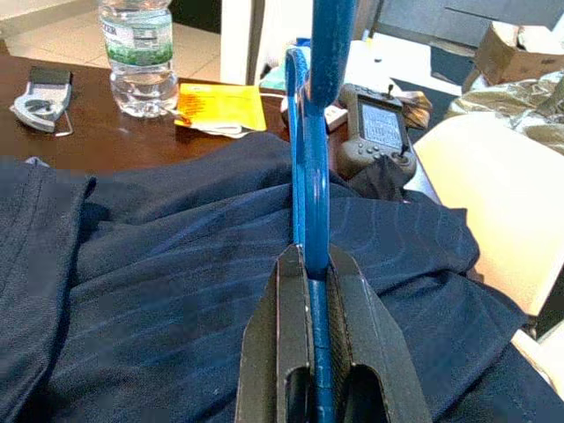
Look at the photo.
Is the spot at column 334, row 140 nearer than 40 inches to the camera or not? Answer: yes
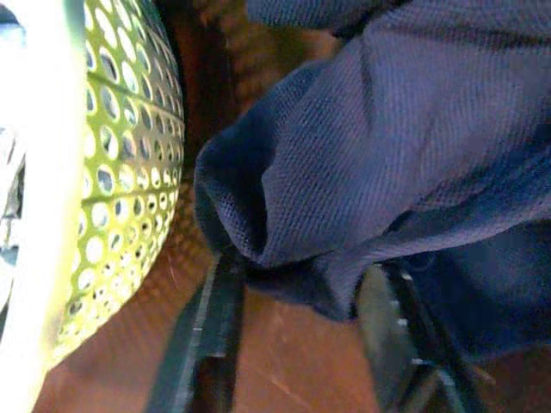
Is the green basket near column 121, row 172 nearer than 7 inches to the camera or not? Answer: yes
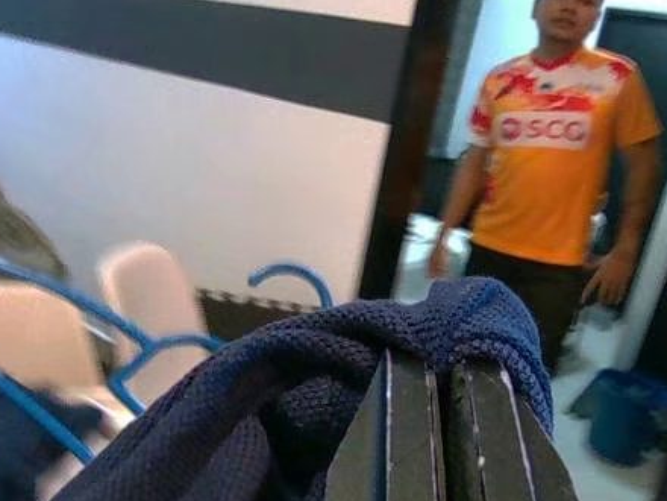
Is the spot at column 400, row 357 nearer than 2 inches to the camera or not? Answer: no
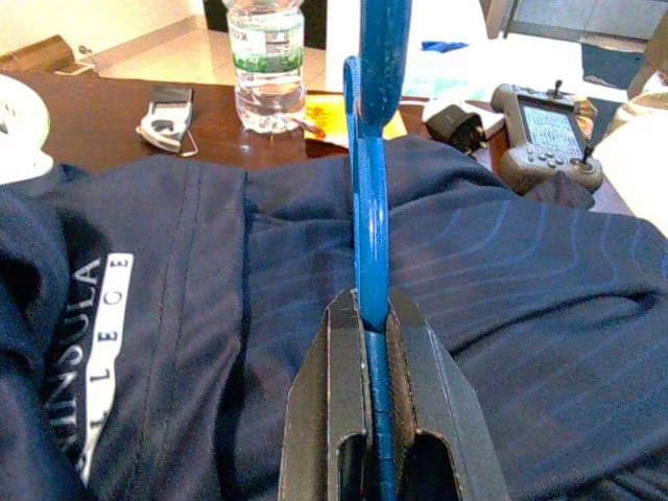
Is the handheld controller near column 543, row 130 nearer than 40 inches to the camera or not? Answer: yes
